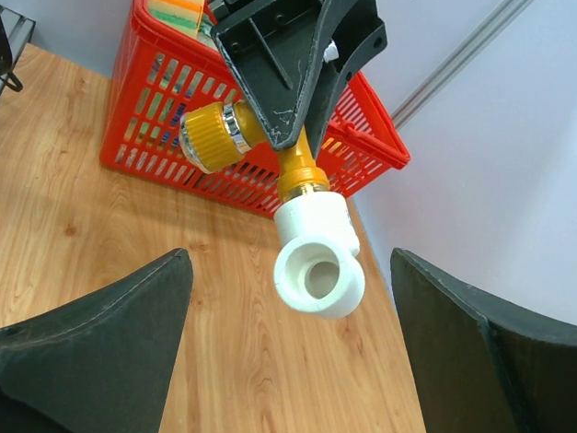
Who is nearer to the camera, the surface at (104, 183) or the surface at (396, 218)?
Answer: It looks like the surface at (104, 183) is nearer.
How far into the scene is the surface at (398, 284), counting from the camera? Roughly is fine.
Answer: Close to 146 mm.
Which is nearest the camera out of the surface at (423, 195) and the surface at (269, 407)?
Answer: The surface at (269, 407), I think.
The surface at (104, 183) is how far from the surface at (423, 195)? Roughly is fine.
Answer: I get 619 mm.
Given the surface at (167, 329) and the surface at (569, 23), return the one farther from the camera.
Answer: The surface at (569, 23) is more distant.
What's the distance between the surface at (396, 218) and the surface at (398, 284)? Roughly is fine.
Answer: ~762 mm
